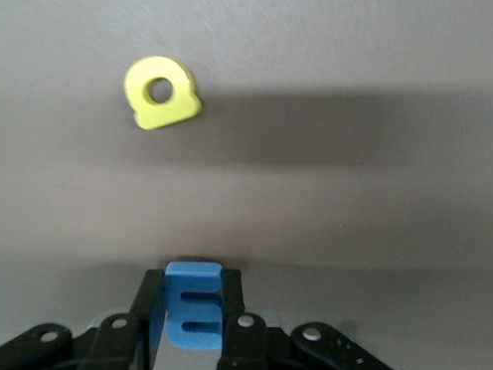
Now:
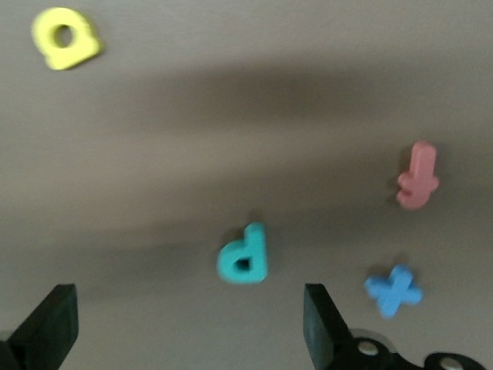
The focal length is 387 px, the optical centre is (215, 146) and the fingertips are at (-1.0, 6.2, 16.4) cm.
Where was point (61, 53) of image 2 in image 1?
[155, 110]
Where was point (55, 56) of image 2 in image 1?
[148, 113]
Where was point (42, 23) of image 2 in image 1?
[137, 74]
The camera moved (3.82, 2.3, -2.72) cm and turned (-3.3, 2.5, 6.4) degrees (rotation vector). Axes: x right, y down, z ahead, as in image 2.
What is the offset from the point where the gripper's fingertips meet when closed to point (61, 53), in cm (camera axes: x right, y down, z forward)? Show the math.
Match in image 1: (155, 110)
Lens distortion: small
With the camera's turn undone = (155, 110) rotated by (3.3, -2.5, -6.4) degrees = (132, 95)
Shift in x = 132 - 61 = 71 px
Pixels from centre = 132 - 215 = -83 px
Depth = (focal length · move right - pixels from centre · move ahead) / shift = (387 · 3.82 - (-83) · (-2.72)) / 71 = (1478.34 - 225.76) / 71 = 1252.58 / 71 = 17.6 cm
Right of the camera = (x - centre x) · depth / focal length = (61 - 215) · 17.6 / 387 = -7.0 cm
Down from the camera = (y - centre y) · depth / focal length = (53 - 146) · 17.6 / 387 = -4.2 cm
Offset = (right, down, depth) - fingertips = (-7.0, -4.2, 17.6) - (-1.0, 6.2, 16.4) = (-6.0, -10.4, 1.2) cm
Between the fingers? no
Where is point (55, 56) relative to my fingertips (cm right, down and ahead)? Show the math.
Match in image 1: (148, 113)
Lens distortion: small
With the camera's turn undone = (148, 113) rotated by (3.3, -2.5, -6.4) degrees = (125, 99)
Shift in x = 125 - 55 = 70 px
Pixels from centre = 125 - 215 = -90 px
Depth = (focal length · move right - pixels from centre · move ahead) / shift = (387 · 3.82 - (-90) · (-2.72)) / 70 = (1478.34 - 244.8) / 70 = 1233.54 / 70 = 17.6 cm
Right of the camera = (x - centre x) · depth / focal length = (55 - 215) · 17.6 / 387 = -7.3 cm
Down from the camera = (y - centre y) · depth / focal length = (56 - 146) · 17.6 / 387 = -4.1 cm
Offset = (right, down, depth) - fingertips = (-7.3, -4.1, 17.6) - (-1.0, 6.2, 16.4) = (-6.3, -10.3, 1.2) cm
Between the fingers? no
